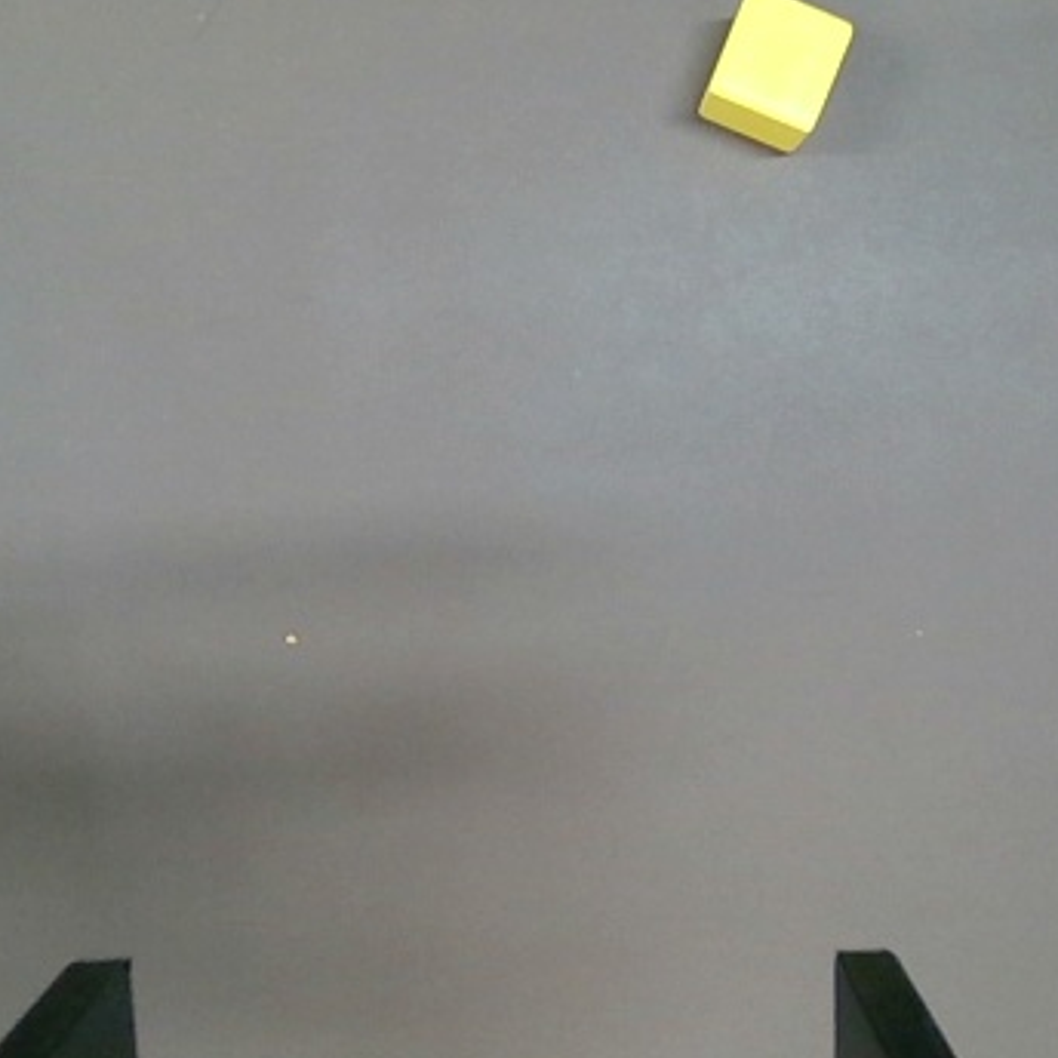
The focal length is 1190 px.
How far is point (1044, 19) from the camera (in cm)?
55.4
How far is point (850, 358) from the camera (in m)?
0.575
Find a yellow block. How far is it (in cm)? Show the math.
Pixel: (785, 47)
Edge pixels: (725, 49), (827, 91)
Size in pixels = sqrt((827 - 725)^2 + (91 - 49)^2) = 110 px
True size ≈ 4.8 cm
Depth = focal length * true size / size in pixels = 1190 * 4.8 / 110 = 51.9 cm
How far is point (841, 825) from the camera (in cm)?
60.3
